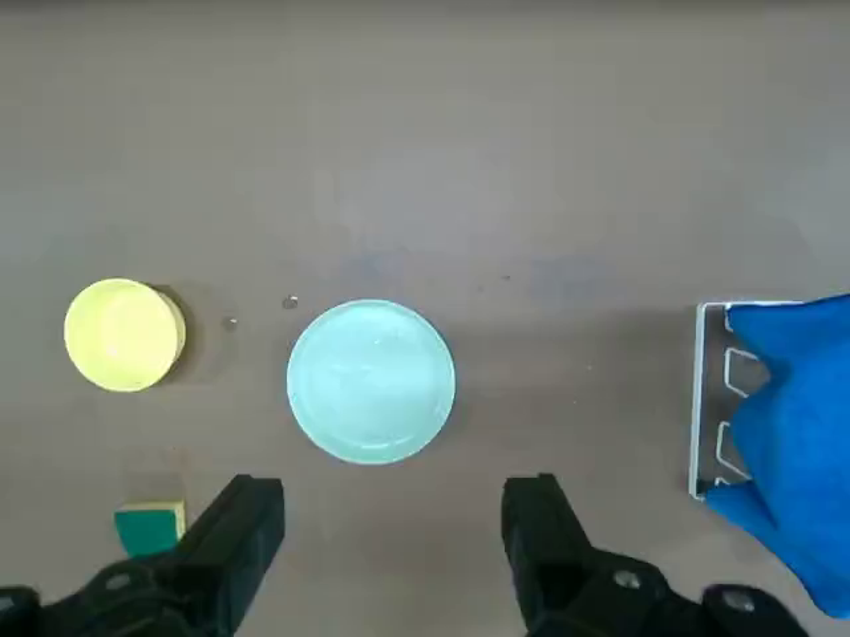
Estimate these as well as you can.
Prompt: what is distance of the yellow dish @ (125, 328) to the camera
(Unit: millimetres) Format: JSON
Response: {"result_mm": 571}

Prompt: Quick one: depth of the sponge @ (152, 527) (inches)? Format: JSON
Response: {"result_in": 22.6}

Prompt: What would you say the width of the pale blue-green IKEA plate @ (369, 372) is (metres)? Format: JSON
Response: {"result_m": 0.184}

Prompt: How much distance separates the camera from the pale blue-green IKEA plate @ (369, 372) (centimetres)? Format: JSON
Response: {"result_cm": 57.8}

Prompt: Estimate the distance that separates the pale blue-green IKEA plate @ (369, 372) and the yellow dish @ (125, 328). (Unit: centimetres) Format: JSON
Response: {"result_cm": 27.8}

